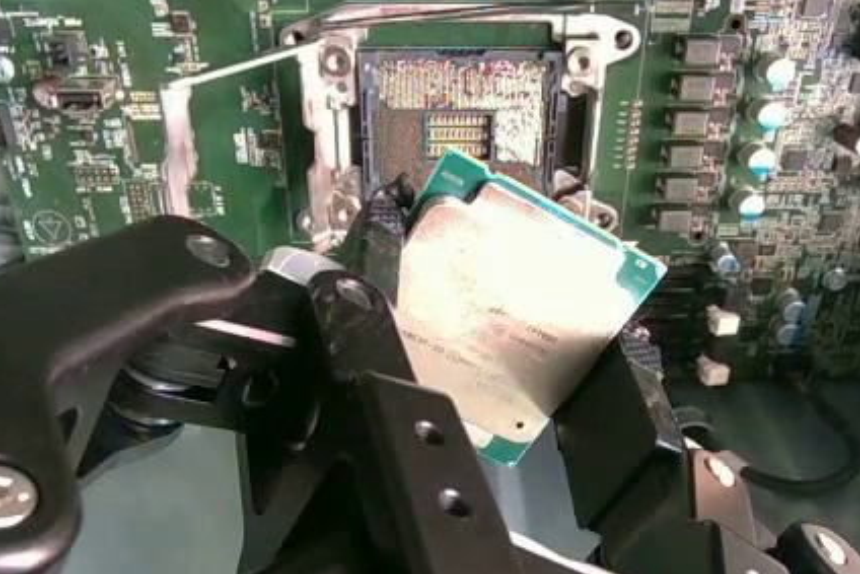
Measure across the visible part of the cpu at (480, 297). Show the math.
Actual span ≈ 4.0 cm
Opposite edges: (403, 245), (587, 368)
Span in the image = √((587 − 403)² + (368 − 245)²) = 221 px
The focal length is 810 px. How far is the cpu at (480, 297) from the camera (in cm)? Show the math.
Depth = focal length × actual span / span in the image = 810 × 4.0 / 221 = 14.7 cm
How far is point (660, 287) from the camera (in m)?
0.273
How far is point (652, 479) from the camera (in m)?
0.123
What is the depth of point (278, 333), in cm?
11.3
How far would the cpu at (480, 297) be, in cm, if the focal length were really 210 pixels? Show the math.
Depth = focal length × actual span / span in the image = 210 × 4.0 / 221 = 3.8 cm
